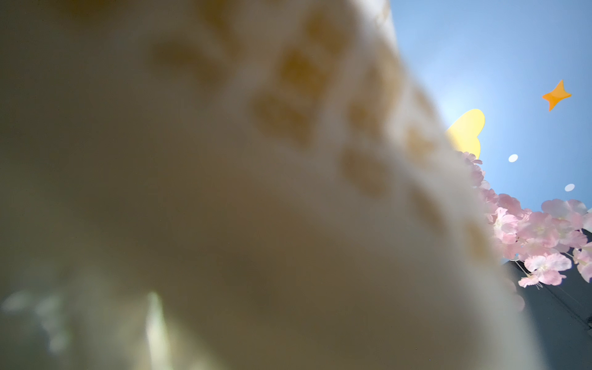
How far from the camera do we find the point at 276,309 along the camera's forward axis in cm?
6.8

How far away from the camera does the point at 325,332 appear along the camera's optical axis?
6.7cm

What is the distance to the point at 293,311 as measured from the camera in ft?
0.228

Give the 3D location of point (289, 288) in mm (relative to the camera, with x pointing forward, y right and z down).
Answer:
(71, -2, 36)

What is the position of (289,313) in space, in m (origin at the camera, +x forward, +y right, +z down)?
(0.068, -0.002, 0.042)

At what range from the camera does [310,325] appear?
0.069 metres

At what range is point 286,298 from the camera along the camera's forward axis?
70 mm

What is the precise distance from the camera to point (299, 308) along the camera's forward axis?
7.1 centimetres

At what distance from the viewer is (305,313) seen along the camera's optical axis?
0.231 feet

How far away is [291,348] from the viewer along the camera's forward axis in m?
0.059

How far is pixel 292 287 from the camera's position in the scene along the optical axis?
0.072 m
